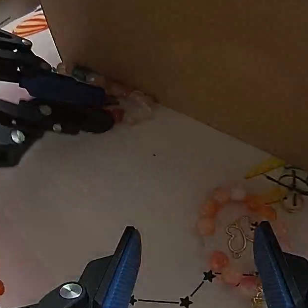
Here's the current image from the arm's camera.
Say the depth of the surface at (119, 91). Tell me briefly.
Roughly 8.3 inches.
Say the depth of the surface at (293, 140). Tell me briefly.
Roughly 5.8 inches.
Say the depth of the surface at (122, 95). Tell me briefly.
Roughly 8.2 inches.
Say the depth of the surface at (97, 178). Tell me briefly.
Roughly 6.9 inches.
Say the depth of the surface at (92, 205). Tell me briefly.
Roughly 6.5 inches.
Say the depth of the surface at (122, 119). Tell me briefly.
Roughly 7.8 inches.
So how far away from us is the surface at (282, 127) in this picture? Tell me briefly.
It's roughly 5.8 inches from the lens.
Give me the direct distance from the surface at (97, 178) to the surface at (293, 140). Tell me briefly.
It's about 4.4 inches.
